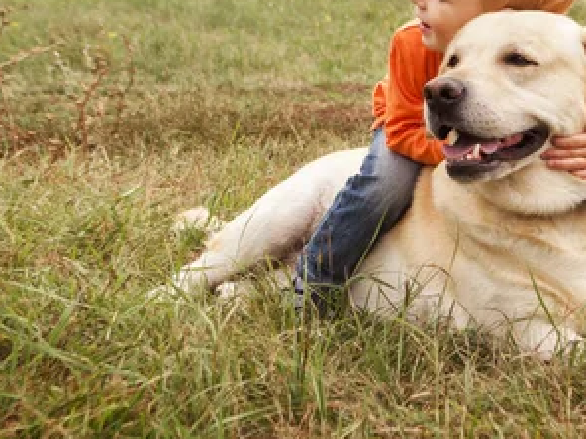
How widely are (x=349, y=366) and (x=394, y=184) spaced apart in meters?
0.62

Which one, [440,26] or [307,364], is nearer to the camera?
[307,364]

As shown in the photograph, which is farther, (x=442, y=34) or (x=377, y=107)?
(x=377, y=107)

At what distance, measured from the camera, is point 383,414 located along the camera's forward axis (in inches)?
85.1

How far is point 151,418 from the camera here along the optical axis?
6.69 ft

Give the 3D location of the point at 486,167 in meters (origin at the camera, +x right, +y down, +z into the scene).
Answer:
(0.48, -0.13, 2.31)

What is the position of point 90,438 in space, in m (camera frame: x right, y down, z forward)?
(-0.41, 0.44, 1.99)

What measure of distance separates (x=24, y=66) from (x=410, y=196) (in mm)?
4093

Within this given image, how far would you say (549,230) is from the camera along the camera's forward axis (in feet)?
8.05

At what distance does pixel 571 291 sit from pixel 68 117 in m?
3.40

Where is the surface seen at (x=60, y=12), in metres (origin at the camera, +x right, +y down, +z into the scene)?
(-1.86, -1.66, 7.55)

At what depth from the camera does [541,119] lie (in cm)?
234

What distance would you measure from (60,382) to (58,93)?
3.78 m

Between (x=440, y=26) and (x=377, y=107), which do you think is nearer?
(x=440, y=26)

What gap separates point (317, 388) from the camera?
7.03ft

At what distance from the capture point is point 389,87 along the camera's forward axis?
289 cm

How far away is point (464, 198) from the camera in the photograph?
8.40ft

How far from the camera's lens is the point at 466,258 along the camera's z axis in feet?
8.41

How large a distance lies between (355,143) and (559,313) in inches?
96.7

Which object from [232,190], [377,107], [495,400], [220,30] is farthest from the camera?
[220,30]

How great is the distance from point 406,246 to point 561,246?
0.49 m

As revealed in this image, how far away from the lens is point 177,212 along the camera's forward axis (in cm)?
357

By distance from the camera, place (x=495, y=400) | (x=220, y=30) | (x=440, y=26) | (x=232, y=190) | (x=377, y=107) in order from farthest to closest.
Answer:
(x=220, y=30)
(x=232, y=190)
(x=377, y=107)
(x=440, y=26)
(x=495, y=400)
